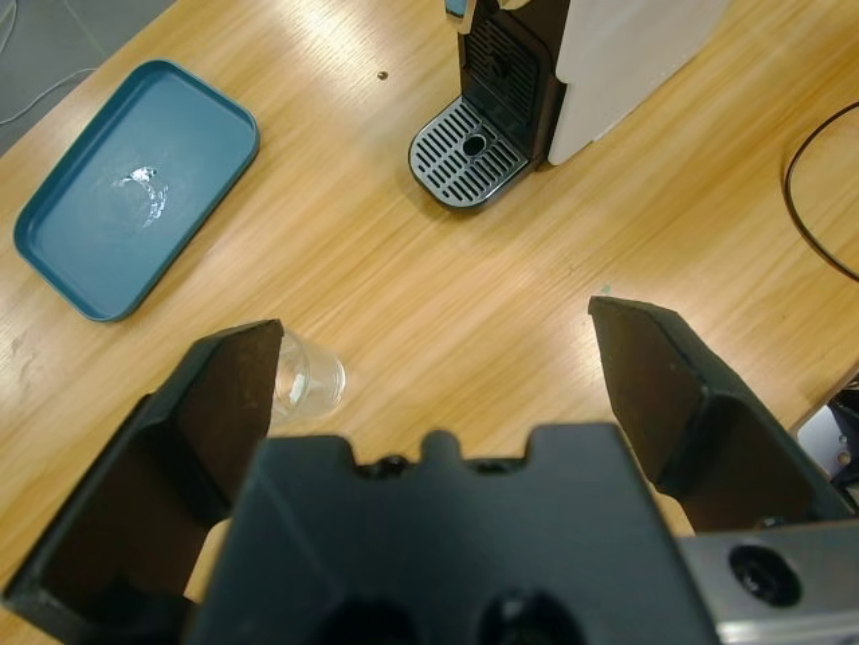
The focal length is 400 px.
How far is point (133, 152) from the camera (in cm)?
37.9
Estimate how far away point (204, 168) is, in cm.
36.9
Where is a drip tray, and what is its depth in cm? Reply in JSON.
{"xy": [463, 160], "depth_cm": 32.3}
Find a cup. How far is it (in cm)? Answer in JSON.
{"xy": [312, 375], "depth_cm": 29.3}
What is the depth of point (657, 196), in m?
0.328
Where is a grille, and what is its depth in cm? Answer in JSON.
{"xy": [499, 61], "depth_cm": 25.8}
